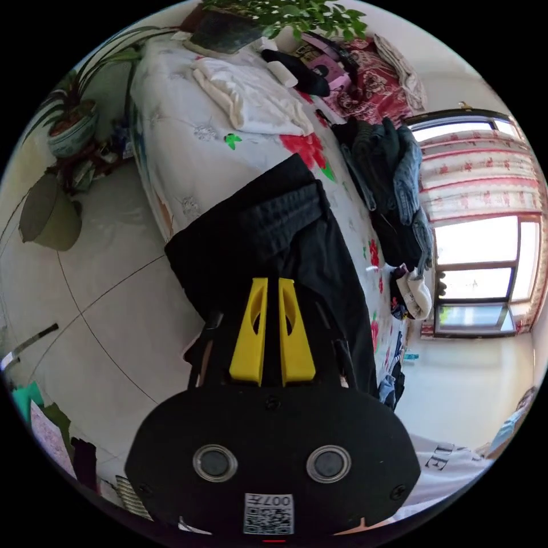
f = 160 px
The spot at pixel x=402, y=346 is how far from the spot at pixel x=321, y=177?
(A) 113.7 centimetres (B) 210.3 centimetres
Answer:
B
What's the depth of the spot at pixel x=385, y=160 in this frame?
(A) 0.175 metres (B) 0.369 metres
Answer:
B
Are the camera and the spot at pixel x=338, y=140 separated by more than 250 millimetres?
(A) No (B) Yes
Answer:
B
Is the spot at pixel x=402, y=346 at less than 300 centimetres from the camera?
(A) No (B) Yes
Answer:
B
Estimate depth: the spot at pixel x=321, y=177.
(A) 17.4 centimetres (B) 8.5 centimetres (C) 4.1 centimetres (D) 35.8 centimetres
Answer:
D
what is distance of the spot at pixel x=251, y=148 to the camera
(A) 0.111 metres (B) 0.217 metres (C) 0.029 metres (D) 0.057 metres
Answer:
B
